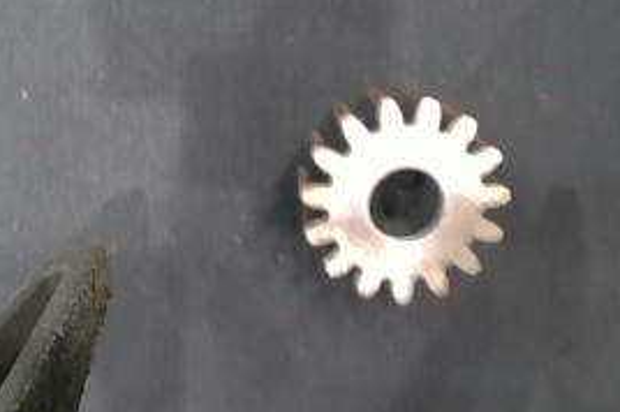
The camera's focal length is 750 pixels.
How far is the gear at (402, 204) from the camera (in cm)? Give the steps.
Physical size ≈ 3.7 cm
Endpoints: (387, 280), (424, 98)
Size in pixels = √((424 − 387)² + (280 − 98)²) = 186 px
Distance = focal length × physical size / size in pixels = 750 × 3.7 / 186 = 14.9 cm
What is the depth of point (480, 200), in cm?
15.3
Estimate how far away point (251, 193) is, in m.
0.175
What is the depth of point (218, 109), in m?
0.168
